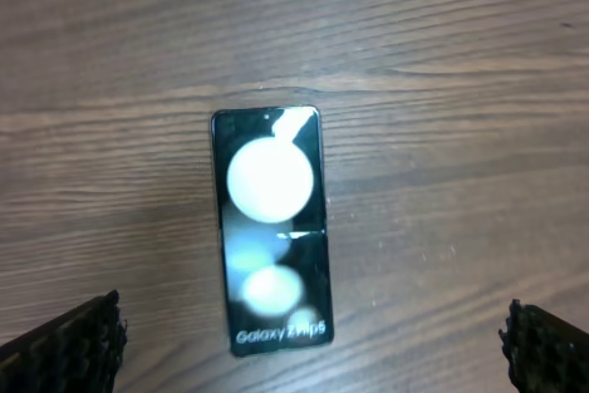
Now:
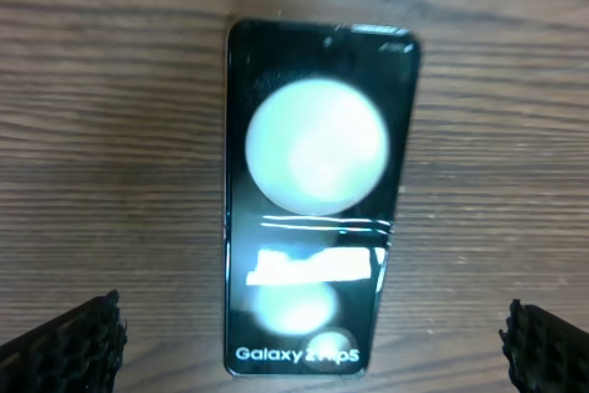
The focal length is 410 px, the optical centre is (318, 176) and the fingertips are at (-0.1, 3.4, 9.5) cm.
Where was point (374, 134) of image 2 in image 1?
[303, 166]
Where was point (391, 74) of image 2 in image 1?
[305, 130]
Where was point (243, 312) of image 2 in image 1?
[237, 302]
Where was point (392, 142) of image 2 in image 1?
[314, 170]
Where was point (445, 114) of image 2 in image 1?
[344, 149]
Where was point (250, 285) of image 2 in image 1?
[240, 280]
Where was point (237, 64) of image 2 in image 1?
[218, 136]
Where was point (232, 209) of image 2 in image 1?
[223, 226]
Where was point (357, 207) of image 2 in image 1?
[301, 215]
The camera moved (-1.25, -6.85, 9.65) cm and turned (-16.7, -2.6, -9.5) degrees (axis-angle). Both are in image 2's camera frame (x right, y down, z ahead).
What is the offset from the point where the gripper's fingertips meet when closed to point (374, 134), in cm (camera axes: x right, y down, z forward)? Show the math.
Same point in image 1: (303, 166)
Lens distortion: small
With the camera's turn undone = (303, 166) rotated by (16.7, 2.6, 9.5) degrees = (334, 42)
Parallax in y = 42 - 134 = -92 px
Pixels from centre = 42 - 176 = -134 px
Depth = (focal length * move down - pixels from centre * move ahead) / parallax = (410 * (-6.85) - (-134) * 9.65) / (-92) = (-2808.5 - (-1293.1)) / (-92) = -1515.4 / (-92) = 16.5 cm
Right of the camera = (x - centre x) * depth / focal length = (374 - 318) * 16.5 / 410 = 2.3 cm
Down from the camera = (y - centre y) * depth / focal length = (134 - 176) * 16.5 / 410 = -1.7 cm
Offset = (right, down, depth) - fingertips = (2.3, -1.7, 16.5) - (-0.1, 3.4, 9.5) = (2.4, -5.1, 7.0) cm
Would the fingertips close on that exact spot? no
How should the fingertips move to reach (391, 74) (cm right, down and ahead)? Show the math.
Same point in image 1: (305, 130)
Lens distortion: small
With the camera's turn undone = (305, 130) rotated by (16.7, 2.6, 9.5) degrees = (342, 2)
Parallax in y = 2 - 74 = -72 px
Pixels from centre = 2 - 176 = -174 px
Depth = (focal length * move down - pixels from centre * move ahead) / parallax = (410 * (-6.85) - (-174) * 9.65) / (-72) = (-2808.5 - (-1679.1)) / (-72) = -1129.4 / (-72) = 15.7 cm
Right of the camera = (x - centre x) * depth / focal length = (391 - 318) * 15.7 / 410 = 2.8 cm
Down from the camera = (y - centre y) * depth / focal length = (74 - 176) * 15.7 / 410 = -3.9 cm
Offset = (right, down, depth) - fingertips = (2.8, -3.9, 15.7) - (-0.1, 3.4, 9.5) = (2.9, -7.3, 6.2) cm
Would the fingertips close on that exact spot? no
